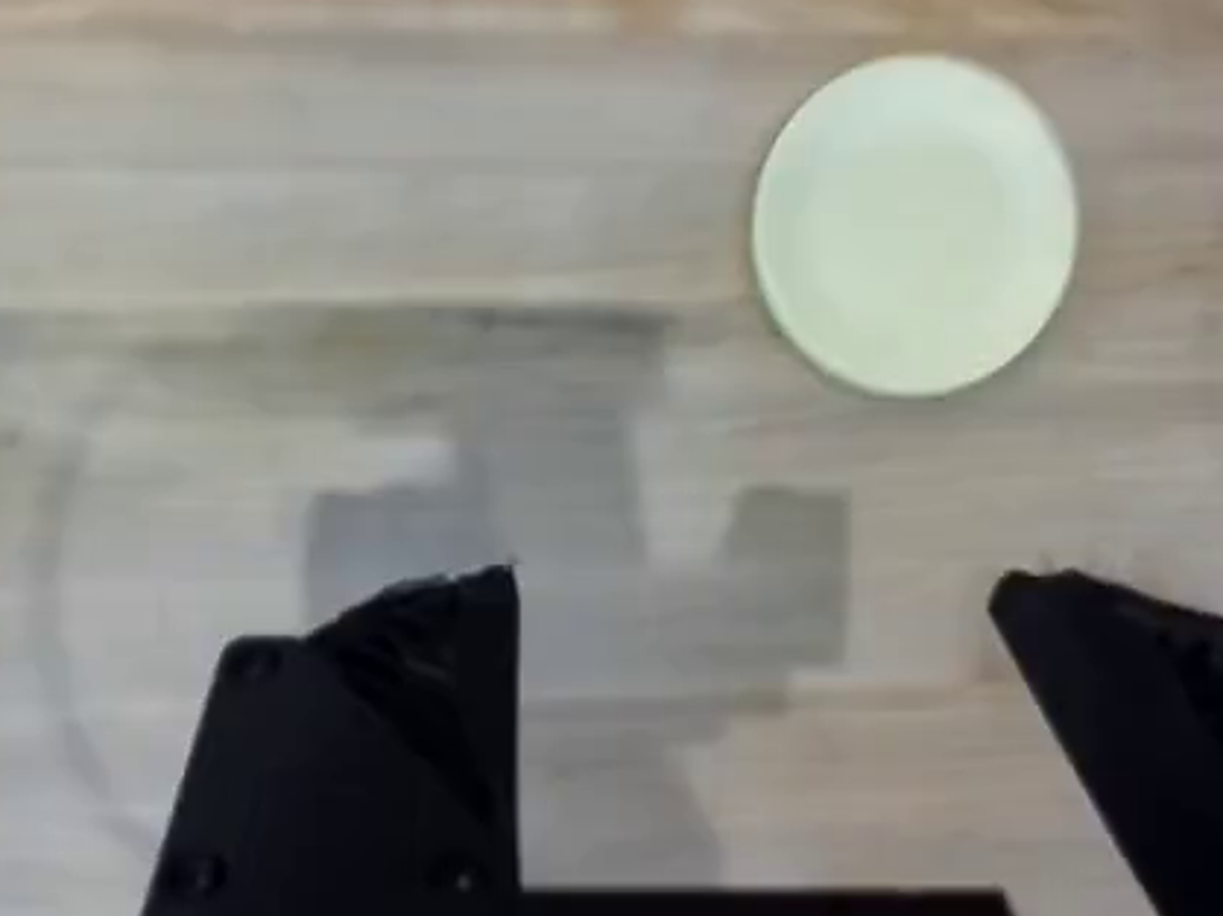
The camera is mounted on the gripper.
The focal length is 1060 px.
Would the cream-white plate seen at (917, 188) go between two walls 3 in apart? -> no
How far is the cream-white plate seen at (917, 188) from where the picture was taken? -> 37.5 cm.
